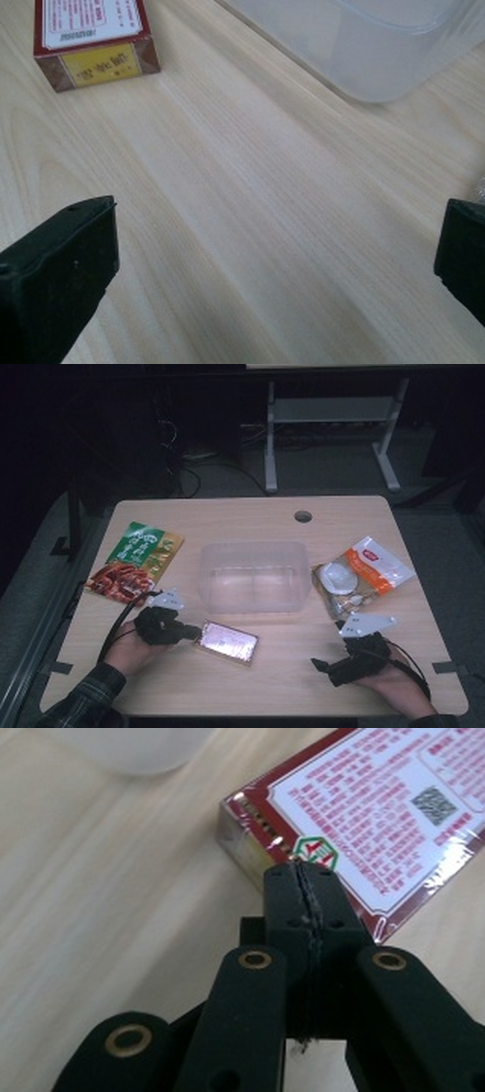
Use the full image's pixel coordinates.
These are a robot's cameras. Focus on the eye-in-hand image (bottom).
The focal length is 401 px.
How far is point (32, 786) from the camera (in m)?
0.13
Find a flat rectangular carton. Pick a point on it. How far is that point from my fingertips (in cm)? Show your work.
Where the fingertips would meet: at (298, 893), depth: about 11.2 cm
Flat rectangular carton: at (397, 806), depth: about 12.2 cm
Forward = object depth - fingertip depth = 12.2 - 11.2 = 1.0 cm
Right of the fingertips: about 3.1 cm
Down from the fingertips: about -2.6 cm
Total distance = sqrt(forward^2 + right^2 + down^2) = sqrt(1.0^2 + 3.1^2 + (-2.6)^2) = 4.2 cm
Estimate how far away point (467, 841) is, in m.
0.12
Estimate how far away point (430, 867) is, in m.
0.12
